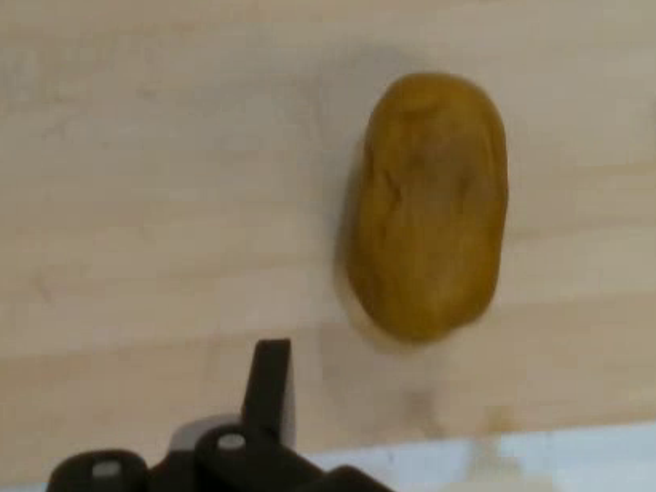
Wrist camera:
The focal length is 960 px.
<question>What is the distance between the camera and point column 412, row 39? Report lengths in inches. Digits only.</question>
<answer>15.3</answer>
<question>Of point column 482, row 216 and point column 106, row 224, which is a longer way from the camera?</question>
<answer>point column 106, row 224</answer>
<question>Point column 466, row 288 from point column 412, row 39, distance? Report lengths in inches. Digits only.</question>
<answer>4.8</answer>
<question>Which has the larger distance to the camera, point column 575, row 248 or point column 466, row 288?</question>
<answer>point column 575, row 248</answer>
<question>How far is point column 35, row 483 from where the picture was taken? Report lengths in inches. Digits only.</question>
<answer>14.1</answer>
<question>Camera-to-point column 358, row 342 range? Report lengths in inches. Digits only.</question>
<answer>14.2</answer>
